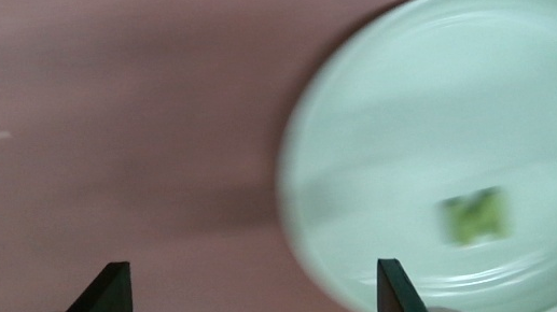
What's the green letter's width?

0.036 metres.

